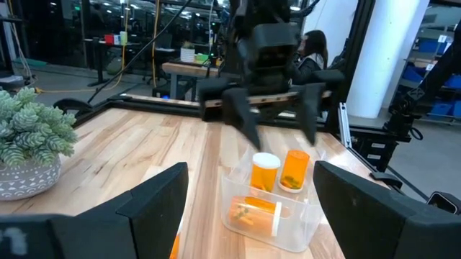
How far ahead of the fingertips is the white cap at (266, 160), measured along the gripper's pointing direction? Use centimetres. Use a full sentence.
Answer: Along the gripper's pointing direction, the white cap at (266, 160) lies ahead of the fingertips by 25.1 cm.
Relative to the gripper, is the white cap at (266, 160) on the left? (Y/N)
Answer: N
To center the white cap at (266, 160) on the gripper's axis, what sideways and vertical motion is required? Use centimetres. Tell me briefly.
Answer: Move the gripper 4.6 cm right and 12.1 cm down.
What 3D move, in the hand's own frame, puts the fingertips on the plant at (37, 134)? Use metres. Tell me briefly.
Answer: You'd move 0.266 m left, 0.050 m down and 0.186 m forward.
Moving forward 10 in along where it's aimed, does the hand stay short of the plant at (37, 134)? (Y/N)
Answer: N
